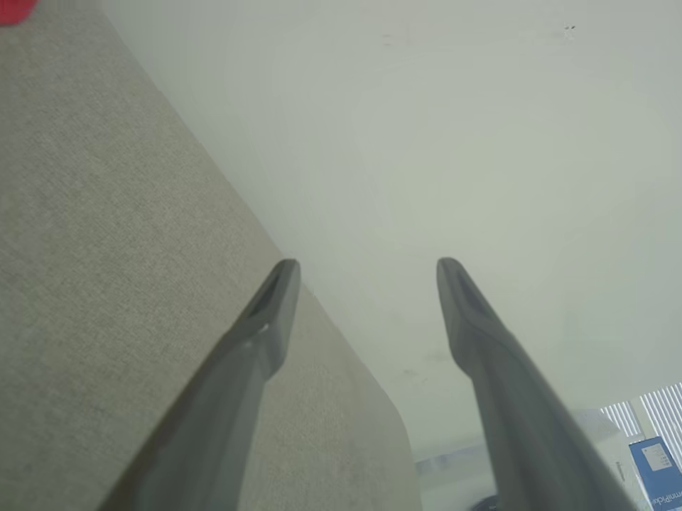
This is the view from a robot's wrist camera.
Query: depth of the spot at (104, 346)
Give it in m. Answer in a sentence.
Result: From the lens, the spot at (104, 346) is about 0.204 m away.
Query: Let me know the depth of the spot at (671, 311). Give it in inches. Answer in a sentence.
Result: The camera is separated from the spot at (671, 311) by 32.1 in.
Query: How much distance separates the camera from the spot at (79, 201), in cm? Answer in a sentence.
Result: The spot at (79, 201) sits 22.4 cm from the camera.
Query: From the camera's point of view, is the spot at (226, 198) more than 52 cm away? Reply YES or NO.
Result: NO
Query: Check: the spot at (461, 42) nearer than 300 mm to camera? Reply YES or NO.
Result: NO
